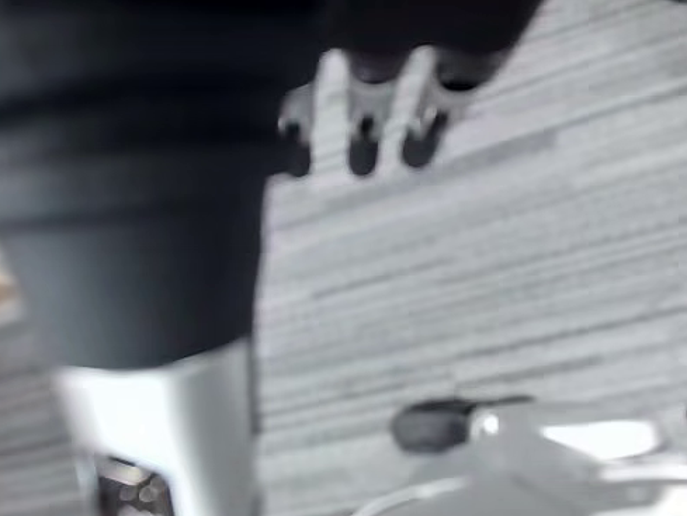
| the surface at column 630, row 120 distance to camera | 0.63 m |
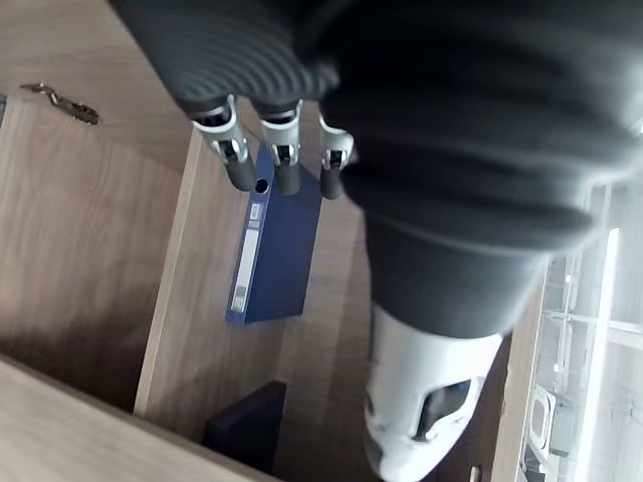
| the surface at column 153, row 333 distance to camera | 0.35 m |
